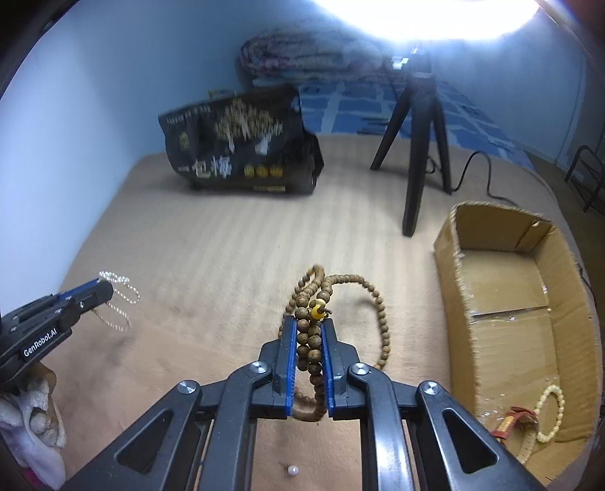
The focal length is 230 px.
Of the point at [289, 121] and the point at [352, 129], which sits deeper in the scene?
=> the point at [352, 129]
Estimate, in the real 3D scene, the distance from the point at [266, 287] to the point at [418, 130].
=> about 22.3 cm
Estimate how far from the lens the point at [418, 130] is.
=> about 18.5 cm
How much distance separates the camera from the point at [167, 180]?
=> about 39.0 cm
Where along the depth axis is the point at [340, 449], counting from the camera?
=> about 13.6 cm
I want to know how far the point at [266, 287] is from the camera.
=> about 22.8 cm
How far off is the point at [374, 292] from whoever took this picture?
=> about 20.2 cm
